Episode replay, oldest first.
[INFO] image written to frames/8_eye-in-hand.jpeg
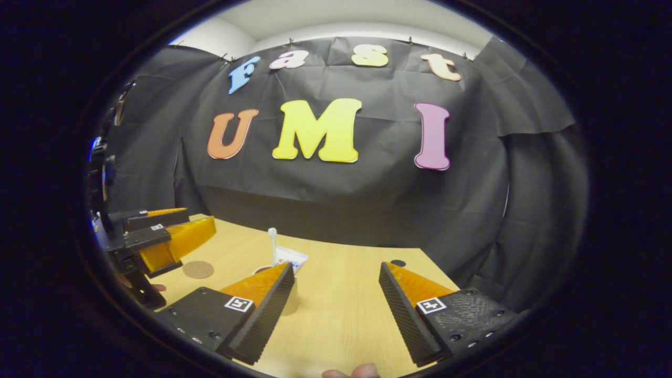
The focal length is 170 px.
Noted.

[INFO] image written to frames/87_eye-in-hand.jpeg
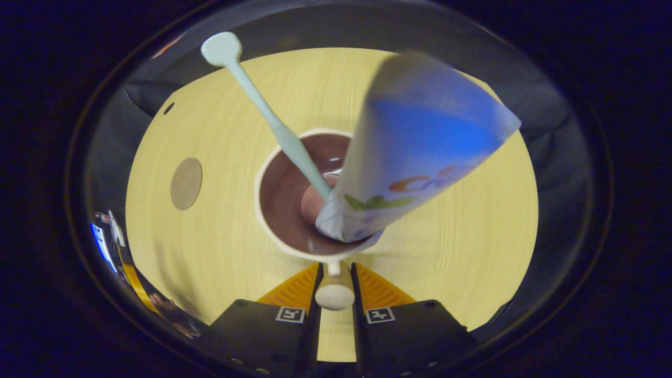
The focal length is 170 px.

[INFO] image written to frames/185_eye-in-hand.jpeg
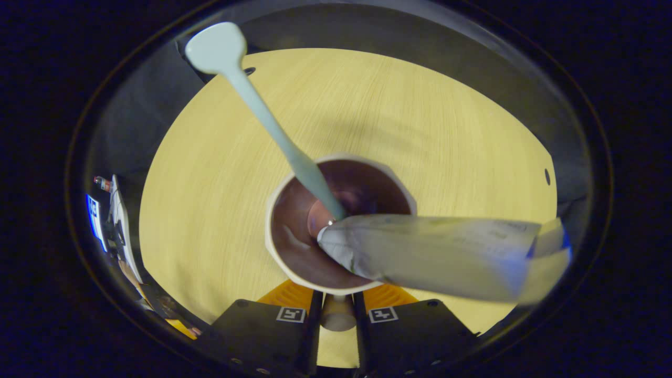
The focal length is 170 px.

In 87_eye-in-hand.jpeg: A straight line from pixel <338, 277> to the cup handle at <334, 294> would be 17 millimetres long.
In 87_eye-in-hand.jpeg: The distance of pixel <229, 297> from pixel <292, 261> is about 139 millimetres.
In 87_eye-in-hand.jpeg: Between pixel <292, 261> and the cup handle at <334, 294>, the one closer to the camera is the cup handle at <334, 294>.
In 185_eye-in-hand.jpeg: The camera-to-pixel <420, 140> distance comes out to 209 millimetres.
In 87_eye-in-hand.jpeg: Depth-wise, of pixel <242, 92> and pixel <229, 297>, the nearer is pixel <229, 297>.
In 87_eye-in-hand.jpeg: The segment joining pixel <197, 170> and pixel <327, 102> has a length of 244 millimetres.
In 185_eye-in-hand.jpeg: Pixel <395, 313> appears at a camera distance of 57 millimetres.
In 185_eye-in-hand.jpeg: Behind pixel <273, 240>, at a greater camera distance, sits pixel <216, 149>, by 114 millimetres.
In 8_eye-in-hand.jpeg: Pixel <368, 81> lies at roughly 707 millimetres from the camera.
